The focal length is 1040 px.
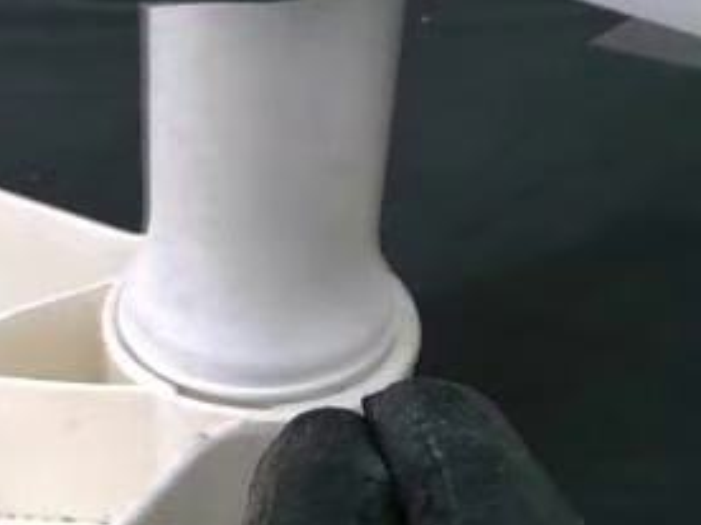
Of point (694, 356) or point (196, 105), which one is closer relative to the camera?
point (196, 105)

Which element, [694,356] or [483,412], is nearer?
[483,412]

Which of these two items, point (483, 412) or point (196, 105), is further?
point (196, 105)

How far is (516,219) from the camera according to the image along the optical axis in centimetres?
30.8

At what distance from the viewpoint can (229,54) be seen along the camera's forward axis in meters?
0.152

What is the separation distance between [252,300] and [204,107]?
3.3 cm

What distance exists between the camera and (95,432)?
177mm

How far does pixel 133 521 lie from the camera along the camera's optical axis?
5.99 inches

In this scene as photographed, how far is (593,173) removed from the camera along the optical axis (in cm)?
33.9

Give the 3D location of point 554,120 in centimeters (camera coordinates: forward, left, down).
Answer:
(36.8, -7.1, -4.9)

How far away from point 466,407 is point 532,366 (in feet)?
0.557

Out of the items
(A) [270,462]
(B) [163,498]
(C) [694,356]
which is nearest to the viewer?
(A) [270,462]

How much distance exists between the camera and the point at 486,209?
12.23 inches

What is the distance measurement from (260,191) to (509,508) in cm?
10.0

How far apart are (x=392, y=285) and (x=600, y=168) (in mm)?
170

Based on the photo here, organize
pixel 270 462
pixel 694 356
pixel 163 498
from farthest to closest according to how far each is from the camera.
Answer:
1. pixel 694 356
2. pixel 163 498
3. pixel 270 462

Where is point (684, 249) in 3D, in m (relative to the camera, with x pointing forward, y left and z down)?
(0.306, -0.097, -0.003)

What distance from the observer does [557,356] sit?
0.839 ft

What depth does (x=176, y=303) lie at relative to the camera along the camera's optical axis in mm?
173

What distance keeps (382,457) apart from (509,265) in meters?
0.210

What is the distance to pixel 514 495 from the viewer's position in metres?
0.072

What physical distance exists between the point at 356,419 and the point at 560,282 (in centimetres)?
20.3

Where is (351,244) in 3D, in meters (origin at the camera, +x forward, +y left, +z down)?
(0.175, 0.000, -0.003)
